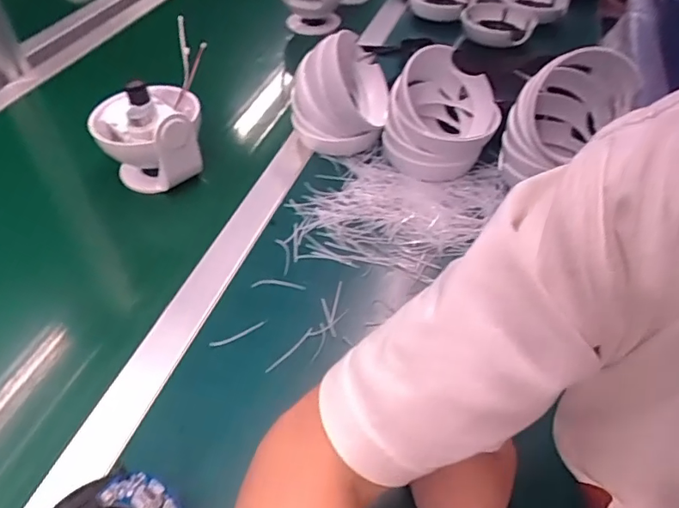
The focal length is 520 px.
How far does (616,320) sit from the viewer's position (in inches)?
8.30

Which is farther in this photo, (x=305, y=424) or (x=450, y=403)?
(x=305, y=424)

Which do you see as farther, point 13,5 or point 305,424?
point 13,5

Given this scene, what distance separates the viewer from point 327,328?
0.467 meters

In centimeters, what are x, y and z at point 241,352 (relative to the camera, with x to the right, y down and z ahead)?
(-8.3, 8.4, 44.9)

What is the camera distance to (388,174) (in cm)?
62.3

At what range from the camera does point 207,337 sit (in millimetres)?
456

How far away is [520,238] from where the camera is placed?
21.9 cm

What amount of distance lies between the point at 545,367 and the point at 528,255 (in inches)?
1.82

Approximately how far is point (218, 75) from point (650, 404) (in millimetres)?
984

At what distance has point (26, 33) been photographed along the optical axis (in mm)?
1458

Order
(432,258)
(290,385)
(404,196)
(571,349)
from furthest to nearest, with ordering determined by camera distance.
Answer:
(404,196) → (432,258) → (290,385) → (571,349)

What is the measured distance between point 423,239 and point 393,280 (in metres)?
0.064

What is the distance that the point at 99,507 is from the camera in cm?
34.3

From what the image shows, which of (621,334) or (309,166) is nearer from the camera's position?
(621,334)

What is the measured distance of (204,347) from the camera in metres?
0.449

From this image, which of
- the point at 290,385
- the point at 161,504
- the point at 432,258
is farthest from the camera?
the point at 432,258

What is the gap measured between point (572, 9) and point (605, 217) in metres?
0.993

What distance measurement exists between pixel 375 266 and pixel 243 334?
0.148m

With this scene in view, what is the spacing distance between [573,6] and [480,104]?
54.6 cm

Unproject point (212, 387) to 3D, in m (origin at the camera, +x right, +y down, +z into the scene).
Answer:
(-0.102, 0.107, 0.422)

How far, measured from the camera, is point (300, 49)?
0.964 m

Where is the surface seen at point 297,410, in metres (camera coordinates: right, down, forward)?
(-0.022, 0.081, 0.271)
